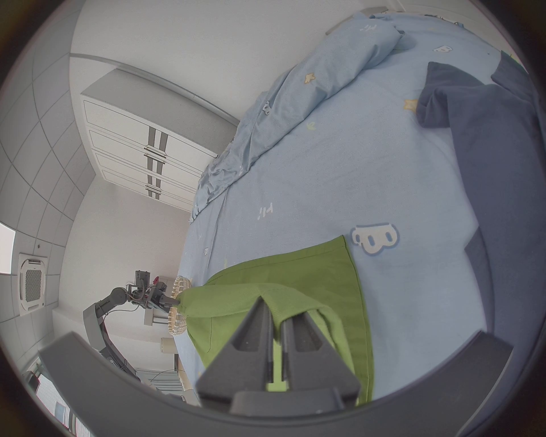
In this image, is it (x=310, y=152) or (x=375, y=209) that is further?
(x=310, y=152)

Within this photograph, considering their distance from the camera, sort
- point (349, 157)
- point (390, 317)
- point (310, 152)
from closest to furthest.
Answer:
point (390, 317) < point (349, 157) < point (310, 152)

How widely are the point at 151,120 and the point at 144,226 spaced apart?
188.7cm

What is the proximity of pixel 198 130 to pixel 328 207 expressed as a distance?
4.575 feet

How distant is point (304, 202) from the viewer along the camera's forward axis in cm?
24.8

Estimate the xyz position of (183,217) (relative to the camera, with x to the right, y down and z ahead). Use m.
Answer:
(-1.570, -0.025, 2.385)

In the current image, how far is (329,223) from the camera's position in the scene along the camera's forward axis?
0.197m

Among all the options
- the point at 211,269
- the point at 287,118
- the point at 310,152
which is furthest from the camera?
the point at 211,269

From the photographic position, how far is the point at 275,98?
1.315 feet

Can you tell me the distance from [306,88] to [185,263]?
113.6 cm

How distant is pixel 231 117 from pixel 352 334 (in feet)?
5.705

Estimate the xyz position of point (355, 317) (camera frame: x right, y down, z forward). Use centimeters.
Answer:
(8.9, 10.5, 12.7)

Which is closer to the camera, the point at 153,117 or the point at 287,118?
the point at 287,118

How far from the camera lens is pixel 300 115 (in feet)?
1.106

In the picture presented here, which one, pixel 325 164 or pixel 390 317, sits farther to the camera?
pixel 325 164

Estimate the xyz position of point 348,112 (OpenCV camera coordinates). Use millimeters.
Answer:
(148, -207, 226)

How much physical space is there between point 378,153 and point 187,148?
1.414 metres

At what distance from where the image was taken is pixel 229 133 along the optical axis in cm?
132.8

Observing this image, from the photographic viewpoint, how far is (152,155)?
3.836 feet

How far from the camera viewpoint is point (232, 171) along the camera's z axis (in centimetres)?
58.6

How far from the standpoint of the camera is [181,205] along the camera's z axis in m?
2.176

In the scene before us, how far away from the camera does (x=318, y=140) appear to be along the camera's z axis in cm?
27.2

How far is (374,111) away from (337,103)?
114 mm
